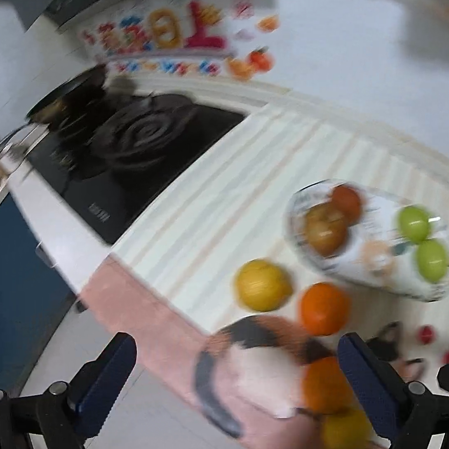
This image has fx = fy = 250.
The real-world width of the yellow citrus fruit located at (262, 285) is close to 65 millimetres.
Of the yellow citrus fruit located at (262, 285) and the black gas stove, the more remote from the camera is the black gas stove.
